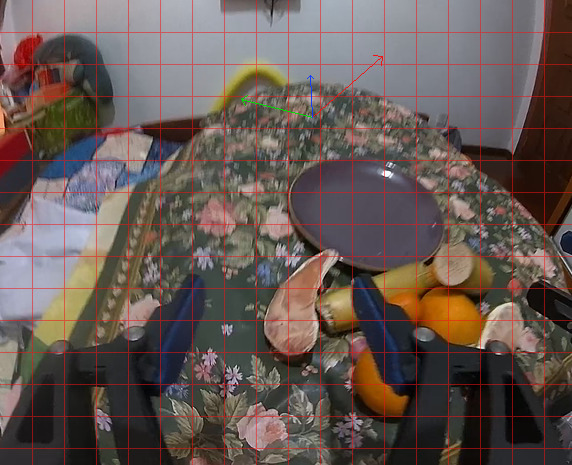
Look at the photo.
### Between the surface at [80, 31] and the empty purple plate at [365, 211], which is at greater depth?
surface at [80, 31]

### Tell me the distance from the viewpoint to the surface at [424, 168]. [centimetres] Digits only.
43.5

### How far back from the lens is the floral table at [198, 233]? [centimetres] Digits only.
28.7

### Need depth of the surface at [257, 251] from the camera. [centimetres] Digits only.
27.9

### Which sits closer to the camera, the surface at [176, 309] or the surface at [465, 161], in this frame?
surface at [176, 309]

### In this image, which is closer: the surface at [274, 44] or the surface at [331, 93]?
surface at [331, 93]

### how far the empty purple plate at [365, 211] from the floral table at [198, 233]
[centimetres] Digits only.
19.8

